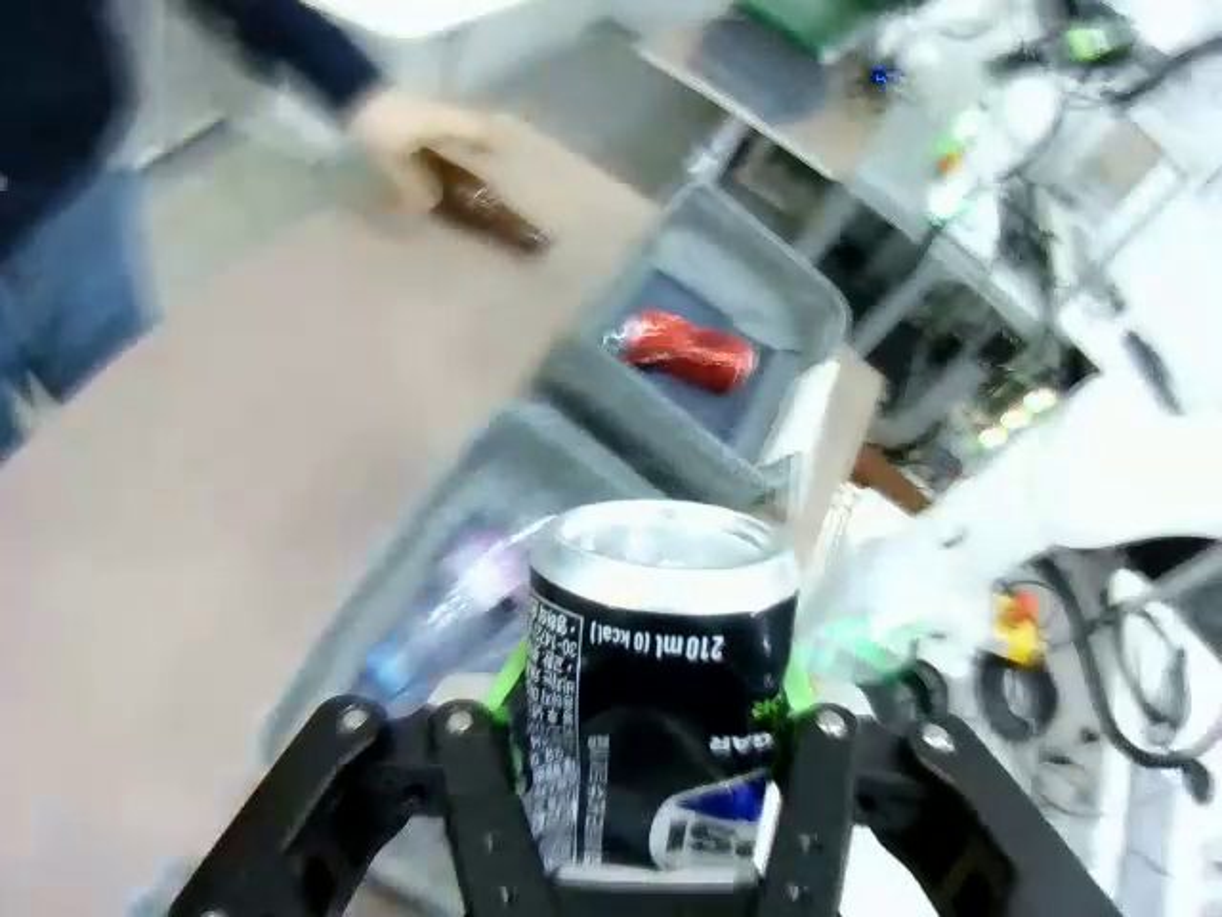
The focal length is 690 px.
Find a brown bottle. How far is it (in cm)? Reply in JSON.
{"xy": [472, 205], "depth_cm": 64.2}
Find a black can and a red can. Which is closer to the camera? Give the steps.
Black can: pixel (663, 600), depth ≈ 10.6 cm
Red can: pixel (711, 358), depth ≈ 63.5 cm
Comparison: 10.6 < 63.5
Answer: black can
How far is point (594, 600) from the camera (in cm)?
10.7
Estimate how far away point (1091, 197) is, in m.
1.779
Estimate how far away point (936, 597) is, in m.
0.701
